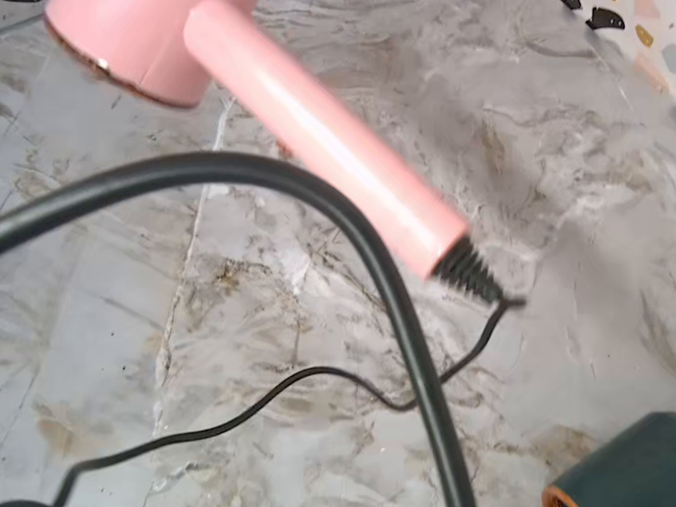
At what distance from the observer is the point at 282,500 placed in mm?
397

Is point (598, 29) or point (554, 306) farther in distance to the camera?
point (598, 29)

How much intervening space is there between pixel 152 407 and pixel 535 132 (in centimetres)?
40.4

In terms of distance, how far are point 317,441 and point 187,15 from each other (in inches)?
10.84

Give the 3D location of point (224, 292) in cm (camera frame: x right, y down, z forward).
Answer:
(-8.4, 2.9, 46.8)

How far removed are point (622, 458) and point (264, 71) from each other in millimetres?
307

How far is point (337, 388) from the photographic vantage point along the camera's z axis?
42.6cm

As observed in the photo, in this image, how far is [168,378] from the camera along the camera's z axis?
44.2cm

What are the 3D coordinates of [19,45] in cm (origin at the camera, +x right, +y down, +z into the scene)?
(-28.7, -18.3, 59.6)

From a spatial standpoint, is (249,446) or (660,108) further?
(660,108)

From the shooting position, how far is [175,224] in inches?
19.65

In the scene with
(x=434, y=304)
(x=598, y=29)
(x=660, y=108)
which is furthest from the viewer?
(x=598, y=29)

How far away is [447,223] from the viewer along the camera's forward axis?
0.228 m

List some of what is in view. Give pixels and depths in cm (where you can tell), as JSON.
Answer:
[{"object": "green dryer", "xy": [636, 483], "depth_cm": 31.0}, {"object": "cord", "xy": [212, 166]}]

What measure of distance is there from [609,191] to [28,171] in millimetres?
518

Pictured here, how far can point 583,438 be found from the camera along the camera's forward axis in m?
0.389

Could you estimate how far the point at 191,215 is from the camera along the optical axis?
502mm

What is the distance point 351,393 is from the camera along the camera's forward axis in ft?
1.389
